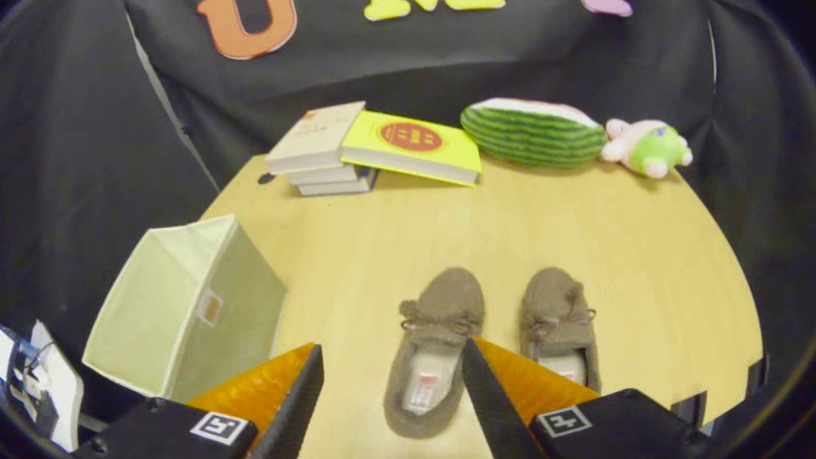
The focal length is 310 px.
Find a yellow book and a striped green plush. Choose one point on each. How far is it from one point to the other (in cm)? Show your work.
Yellow book: pixel (401, 145), depth ≈ 58.6 cm
Striped green plush: pixel (533, 135), depth ≈ 52.6 cm
Gap across the image ≈ 25.4 cm
Depth gap = 58.6 - 52.6 = 6.0 cm
Total distance = √(gap across the image² + depth gap²) = √(25.4² + 6.0²) = 26.1 cm
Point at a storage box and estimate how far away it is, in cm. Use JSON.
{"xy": [188, 319], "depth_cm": 25.4}
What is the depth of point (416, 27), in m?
0.632
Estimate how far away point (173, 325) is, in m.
0.409
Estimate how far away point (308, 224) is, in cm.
62.2
